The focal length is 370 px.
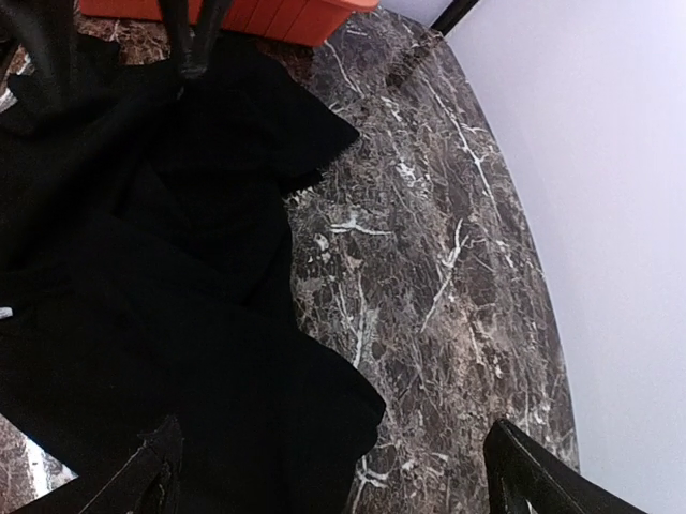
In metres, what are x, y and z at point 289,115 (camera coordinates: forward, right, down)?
(0.356, -0.044, -0.146)

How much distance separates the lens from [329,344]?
30.5 centimetres

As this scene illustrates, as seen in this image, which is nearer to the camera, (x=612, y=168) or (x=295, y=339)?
(x=295, y=339)

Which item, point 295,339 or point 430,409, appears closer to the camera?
point 295,339

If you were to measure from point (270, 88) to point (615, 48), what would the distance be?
0.519m

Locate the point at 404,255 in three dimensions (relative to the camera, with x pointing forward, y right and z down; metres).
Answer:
(0.378, 0.075, -0.003)

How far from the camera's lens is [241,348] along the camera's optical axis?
240 millimetres

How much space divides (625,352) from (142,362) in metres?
0.581

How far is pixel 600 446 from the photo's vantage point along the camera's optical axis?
0.410 meters

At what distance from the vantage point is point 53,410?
0.174 m

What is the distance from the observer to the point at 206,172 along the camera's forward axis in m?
0.278

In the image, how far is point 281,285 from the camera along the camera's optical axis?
0.277 m

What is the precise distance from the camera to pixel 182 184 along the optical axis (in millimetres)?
274

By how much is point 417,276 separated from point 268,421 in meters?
0.218

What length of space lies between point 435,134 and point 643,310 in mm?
394

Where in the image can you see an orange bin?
(247, 11)

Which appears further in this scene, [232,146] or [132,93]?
[232,146]

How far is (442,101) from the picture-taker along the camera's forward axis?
20.98 inches
